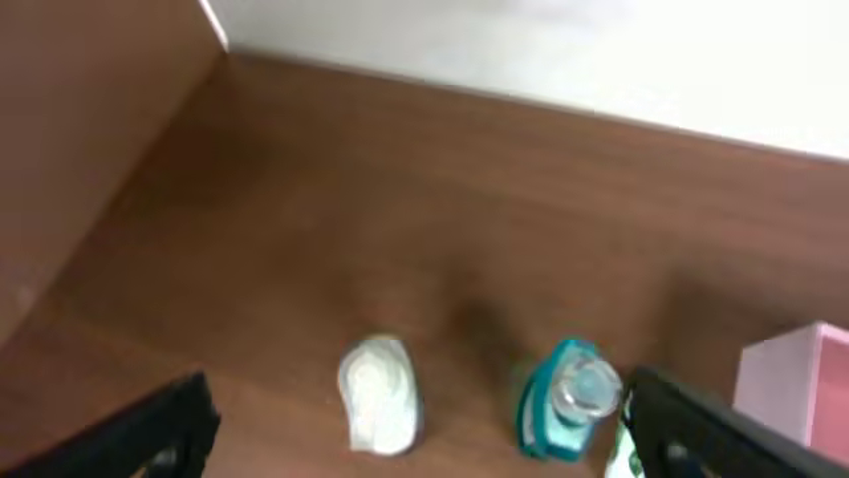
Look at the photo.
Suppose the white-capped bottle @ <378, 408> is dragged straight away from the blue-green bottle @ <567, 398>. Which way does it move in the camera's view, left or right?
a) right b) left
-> b
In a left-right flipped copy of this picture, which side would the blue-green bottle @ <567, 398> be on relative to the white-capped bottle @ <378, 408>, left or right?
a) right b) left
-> b
